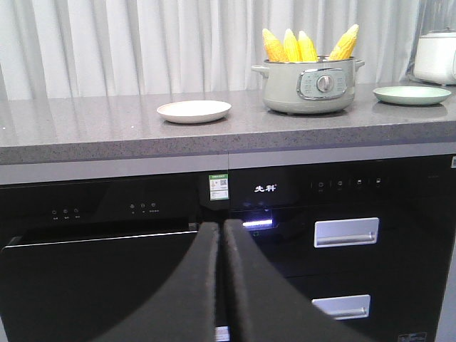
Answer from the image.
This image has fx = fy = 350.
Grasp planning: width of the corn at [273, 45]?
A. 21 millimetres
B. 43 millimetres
B
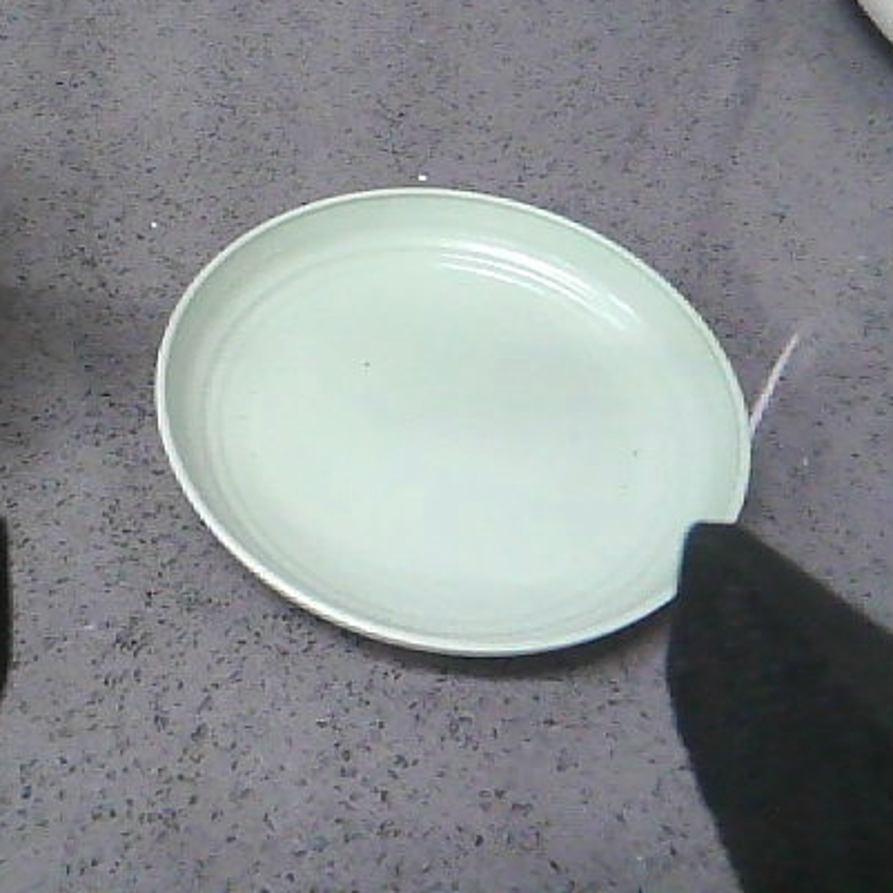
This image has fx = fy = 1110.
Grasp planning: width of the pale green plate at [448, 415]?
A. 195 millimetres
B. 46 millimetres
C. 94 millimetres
A
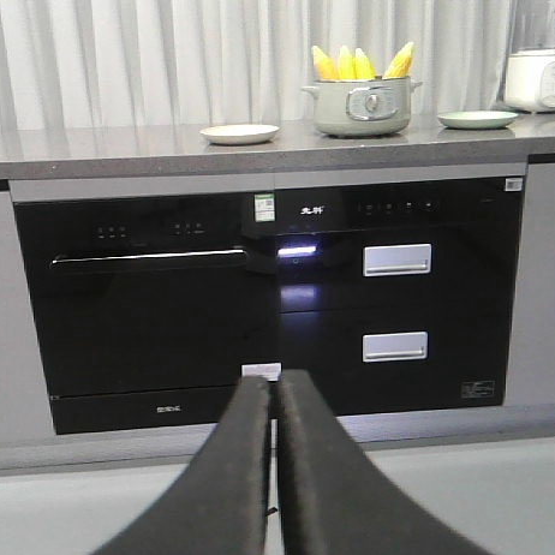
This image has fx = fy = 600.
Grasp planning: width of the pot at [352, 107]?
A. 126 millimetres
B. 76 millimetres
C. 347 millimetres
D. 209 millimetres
A
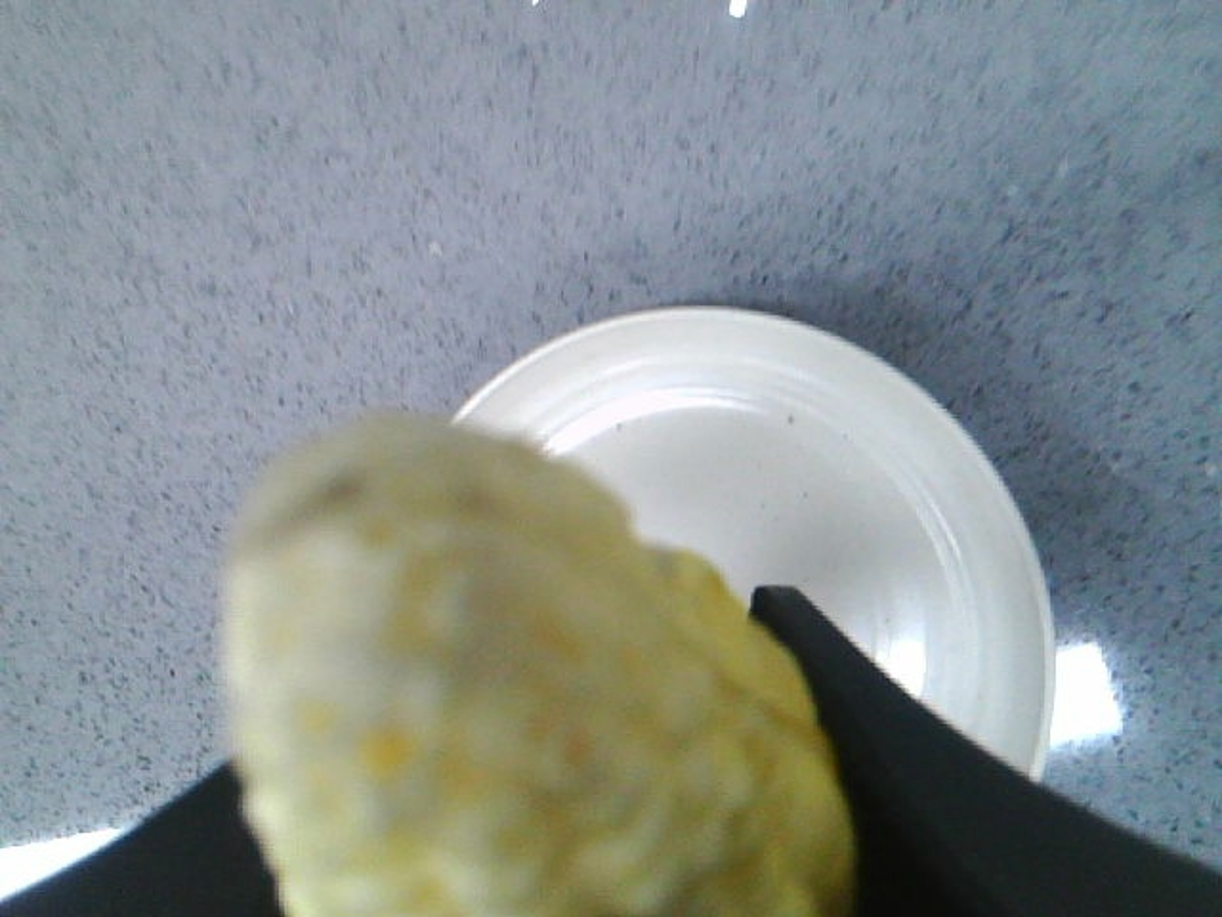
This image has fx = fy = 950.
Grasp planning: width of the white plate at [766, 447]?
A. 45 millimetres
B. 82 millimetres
B
